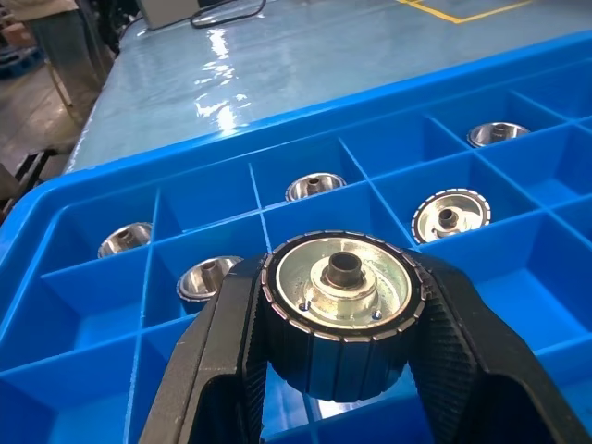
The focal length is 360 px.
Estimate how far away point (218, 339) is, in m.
0.063
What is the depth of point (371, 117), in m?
0.213
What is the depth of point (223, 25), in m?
0.735
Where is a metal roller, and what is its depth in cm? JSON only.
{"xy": [337, 277], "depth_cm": 7.5}
